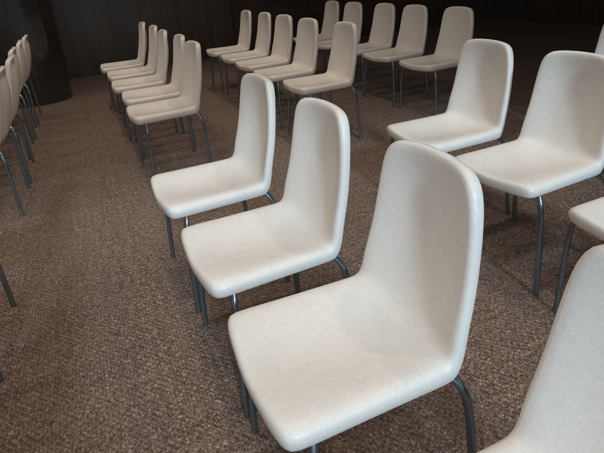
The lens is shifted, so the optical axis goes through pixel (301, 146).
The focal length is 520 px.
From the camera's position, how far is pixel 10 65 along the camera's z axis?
3607 mm

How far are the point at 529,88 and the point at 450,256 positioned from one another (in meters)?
4.54

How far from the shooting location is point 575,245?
2433 mm

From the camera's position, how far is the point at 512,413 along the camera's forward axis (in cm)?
158

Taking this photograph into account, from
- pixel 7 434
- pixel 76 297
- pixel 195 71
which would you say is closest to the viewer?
pixel 7 434

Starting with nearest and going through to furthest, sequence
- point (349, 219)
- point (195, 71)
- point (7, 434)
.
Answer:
point (7, 434)
point (349, 219)
point (195, 71)

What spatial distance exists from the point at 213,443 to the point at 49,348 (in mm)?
875

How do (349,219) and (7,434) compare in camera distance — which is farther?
(349,219)

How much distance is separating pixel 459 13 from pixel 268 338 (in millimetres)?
3945

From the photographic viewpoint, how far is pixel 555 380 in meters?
0.91

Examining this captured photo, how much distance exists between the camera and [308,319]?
53.6 inches

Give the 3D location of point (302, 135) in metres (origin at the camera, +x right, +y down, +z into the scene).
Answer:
(0.00, -0.04, 1.91)

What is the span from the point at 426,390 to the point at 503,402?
666 millimetres

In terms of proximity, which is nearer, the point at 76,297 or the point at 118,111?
the point at 76,297

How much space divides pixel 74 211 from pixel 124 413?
183 centimetres

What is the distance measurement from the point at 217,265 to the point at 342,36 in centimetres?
292

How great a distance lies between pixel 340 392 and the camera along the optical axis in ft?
3.63

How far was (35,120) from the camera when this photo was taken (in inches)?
208

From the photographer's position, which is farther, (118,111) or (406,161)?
(118,111)

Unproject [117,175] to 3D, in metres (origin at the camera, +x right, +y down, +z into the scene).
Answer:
(-1.35, 0.21, 3.79)

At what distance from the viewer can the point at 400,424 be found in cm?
157

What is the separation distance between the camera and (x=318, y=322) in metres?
1.35

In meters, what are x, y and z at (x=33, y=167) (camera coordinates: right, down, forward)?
(-2.14, 0.16, 4.12)
